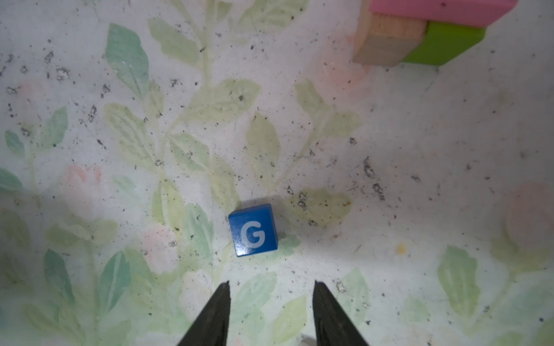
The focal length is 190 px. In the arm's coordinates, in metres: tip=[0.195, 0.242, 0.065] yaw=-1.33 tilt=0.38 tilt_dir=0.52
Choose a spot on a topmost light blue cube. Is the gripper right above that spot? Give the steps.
Topmost light blue cube: pixel (251, 221)
Spot straight below the gripper: (278, 244)
Error right in the picture ≈ -0.018 m
Error up in the picture ≈ 0.021 m
Picture right, in the arm's axes = (cos(yaw), sin(yaw)) = (cos(-1.33), sin(-1.33)) = (0.238, -0.971)
Picture up, in the arm's axes = (-sin(yaw), cos(yaw)) = (0.971, 0.238)
Move = error right × picture right + error up × picture up = -0.018 × (0.238, -0.971) + 0.021 × (0.971, 0.238) = (0.016, 0.022) m
New position = tip + move = (0.195, 0.242) + (0.016, 0.022) = (0.211, 0.264) m
Distance to move = √(0.016² + 0.022²) = 0.027 m
Lined up (within 0.02 m)? 0.027 ≥ 0.02, so no
